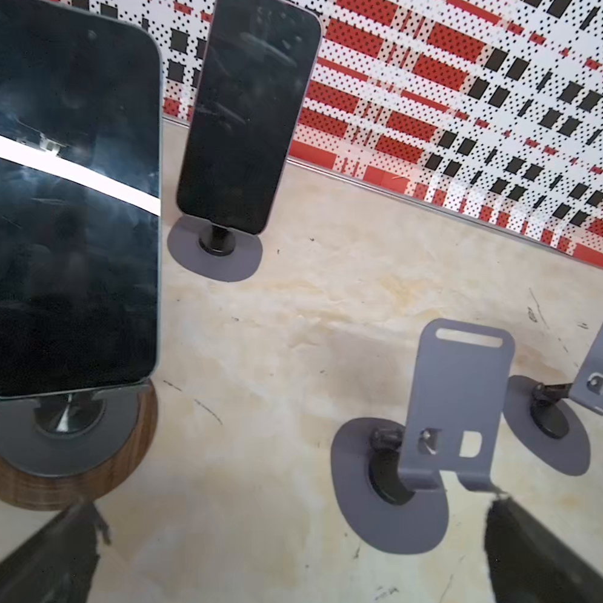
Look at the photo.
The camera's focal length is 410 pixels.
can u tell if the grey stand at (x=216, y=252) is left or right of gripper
left

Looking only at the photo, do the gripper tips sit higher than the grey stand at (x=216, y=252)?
no

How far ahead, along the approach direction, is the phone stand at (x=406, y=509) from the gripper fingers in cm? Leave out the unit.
11.4

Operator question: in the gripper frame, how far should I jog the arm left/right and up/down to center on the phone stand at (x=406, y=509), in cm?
7.6 to the right; 14.6 down

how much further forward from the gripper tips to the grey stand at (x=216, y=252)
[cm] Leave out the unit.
27.4

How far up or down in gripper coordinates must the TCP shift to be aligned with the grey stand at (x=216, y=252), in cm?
4.3 down

